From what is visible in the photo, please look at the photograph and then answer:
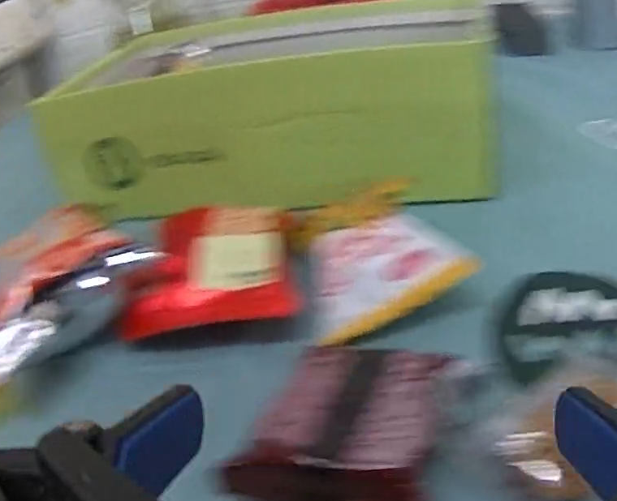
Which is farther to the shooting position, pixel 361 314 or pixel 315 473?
pixel 361 314

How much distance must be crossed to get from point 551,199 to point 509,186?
0.030 m

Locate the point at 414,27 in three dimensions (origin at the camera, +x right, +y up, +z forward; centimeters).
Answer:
(7.6, 16.7, 42.6)

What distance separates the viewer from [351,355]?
207mm

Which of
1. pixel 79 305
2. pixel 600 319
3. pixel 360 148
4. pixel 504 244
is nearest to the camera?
pixel 600 319

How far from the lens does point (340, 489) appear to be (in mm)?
166

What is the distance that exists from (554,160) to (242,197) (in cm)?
19.3

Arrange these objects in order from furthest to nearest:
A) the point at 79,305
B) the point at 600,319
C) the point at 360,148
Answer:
the point at 360,148 → the point at 79,305 → the point at 600,319

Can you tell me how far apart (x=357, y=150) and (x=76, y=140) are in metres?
0.179

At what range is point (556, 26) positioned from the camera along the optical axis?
64.6cm

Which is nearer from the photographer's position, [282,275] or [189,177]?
[282,275]

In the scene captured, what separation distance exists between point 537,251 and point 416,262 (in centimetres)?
7.1

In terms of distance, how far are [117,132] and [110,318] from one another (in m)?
0.132

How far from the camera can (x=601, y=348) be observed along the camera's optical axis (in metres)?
0.215

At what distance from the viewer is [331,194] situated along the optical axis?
1.123 ft

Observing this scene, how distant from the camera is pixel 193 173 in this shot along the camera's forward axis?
1.165 feet

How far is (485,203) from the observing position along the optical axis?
1.055 ft

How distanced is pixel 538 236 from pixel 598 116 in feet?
0.570

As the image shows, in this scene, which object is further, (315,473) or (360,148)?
(360,148)

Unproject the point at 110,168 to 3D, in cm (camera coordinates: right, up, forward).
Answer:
(-12.6, 5.1, 36.6)

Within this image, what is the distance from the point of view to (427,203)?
333 millimetres

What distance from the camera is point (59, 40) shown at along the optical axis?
2.867 feet

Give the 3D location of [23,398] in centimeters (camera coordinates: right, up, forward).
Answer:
(-13.5, -6.8, 25.6)
